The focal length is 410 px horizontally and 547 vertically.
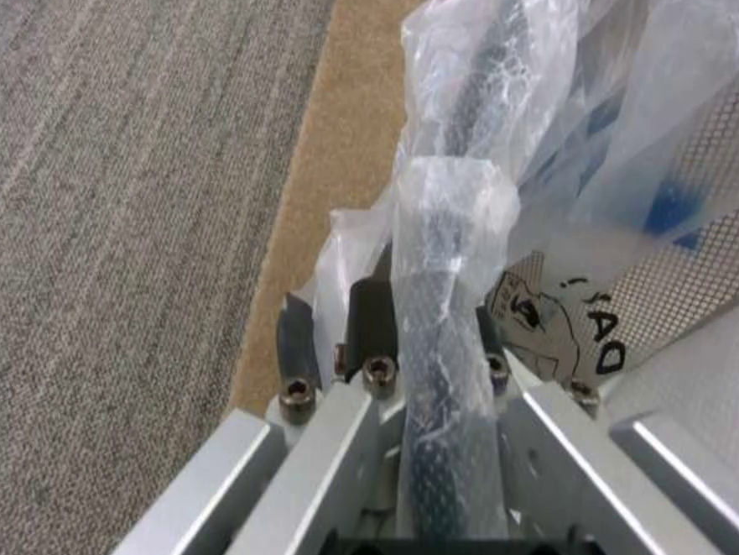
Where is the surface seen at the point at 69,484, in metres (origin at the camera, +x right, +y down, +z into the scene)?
(-0.249, 0.129, 0.336)

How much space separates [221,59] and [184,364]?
285mm

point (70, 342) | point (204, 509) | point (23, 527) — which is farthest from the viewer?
point (70, 342)

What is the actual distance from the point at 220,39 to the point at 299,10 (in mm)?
109

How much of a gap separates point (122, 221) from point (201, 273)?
0.301ft

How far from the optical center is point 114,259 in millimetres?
400

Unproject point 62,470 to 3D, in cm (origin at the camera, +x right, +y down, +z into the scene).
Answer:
(-25.7, 12.1, 33.8)

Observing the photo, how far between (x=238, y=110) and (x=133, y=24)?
0.502ft

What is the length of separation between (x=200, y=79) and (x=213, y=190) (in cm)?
11.6

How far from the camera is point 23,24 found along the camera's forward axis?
1.493 ft

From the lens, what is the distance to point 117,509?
33.6cm

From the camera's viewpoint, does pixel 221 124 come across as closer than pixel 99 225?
No

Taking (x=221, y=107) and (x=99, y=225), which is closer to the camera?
(x=99, y=225)

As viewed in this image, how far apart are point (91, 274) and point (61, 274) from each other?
26 mm

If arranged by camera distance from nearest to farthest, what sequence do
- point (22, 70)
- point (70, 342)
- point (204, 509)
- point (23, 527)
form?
point (204, 509) < point (23, 527) < point (70, 342) < point (22, 70)

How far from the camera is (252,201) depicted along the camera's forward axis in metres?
0.446

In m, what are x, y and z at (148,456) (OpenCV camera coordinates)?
(-0.191, 0.116, 0.352)

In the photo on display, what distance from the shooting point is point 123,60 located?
46.8 centimetres

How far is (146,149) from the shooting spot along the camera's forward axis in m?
0.441

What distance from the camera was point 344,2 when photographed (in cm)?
55.5

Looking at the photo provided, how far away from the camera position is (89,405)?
35.7cm

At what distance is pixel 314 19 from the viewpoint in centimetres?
54.1

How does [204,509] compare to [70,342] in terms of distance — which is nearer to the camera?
[204,509]
